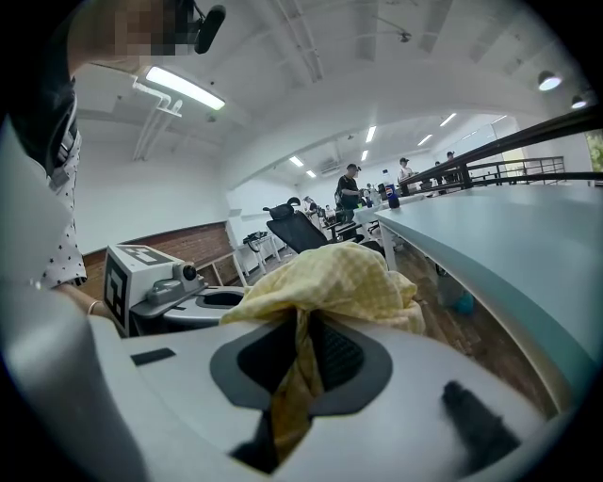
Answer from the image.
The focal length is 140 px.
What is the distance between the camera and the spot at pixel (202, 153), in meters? Approximately 2.501 m.
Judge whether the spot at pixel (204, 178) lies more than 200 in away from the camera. No.
